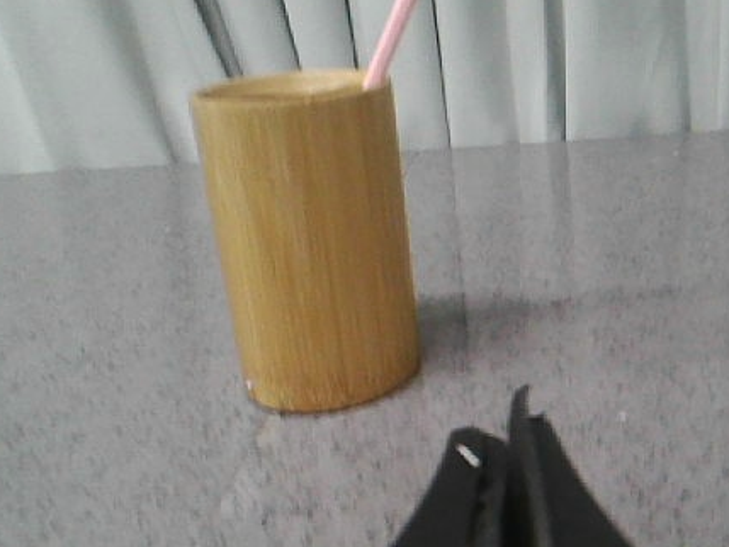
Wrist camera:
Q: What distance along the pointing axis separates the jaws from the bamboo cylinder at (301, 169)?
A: Around 21.1 centimeters.
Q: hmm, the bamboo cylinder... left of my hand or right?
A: Left.
